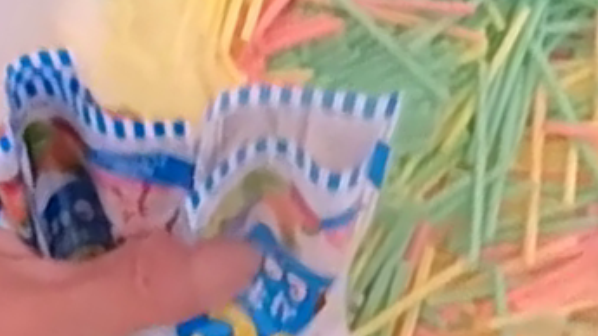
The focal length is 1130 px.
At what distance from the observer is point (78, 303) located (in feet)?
0.869

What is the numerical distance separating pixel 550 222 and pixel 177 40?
13.9 cm

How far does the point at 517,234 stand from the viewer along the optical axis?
1.280ft

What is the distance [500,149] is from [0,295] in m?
0.188

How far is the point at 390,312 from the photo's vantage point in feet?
1.222

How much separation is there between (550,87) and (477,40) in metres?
0.031

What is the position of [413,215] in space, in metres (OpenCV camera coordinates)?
(0.036, 0.015, 0.371)

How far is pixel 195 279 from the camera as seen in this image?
0.891 feet

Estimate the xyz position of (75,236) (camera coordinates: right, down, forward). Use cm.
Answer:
(-5.9, 1.8, 29.5)

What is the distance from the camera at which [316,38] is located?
0.386 m

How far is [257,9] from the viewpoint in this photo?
0.384 m

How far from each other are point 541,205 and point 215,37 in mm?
121

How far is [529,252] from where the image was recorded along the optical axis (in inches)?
15.18

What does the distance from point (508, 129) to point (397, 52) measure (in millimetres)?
48

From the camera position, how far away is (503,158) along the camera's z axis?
0.386 meters

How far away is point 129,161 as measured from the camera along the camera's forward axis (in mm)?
252

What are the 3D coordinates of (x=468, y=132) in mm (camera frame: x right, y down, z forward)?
(55, -12, 386)

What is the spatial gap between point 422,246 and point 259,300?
0.105m
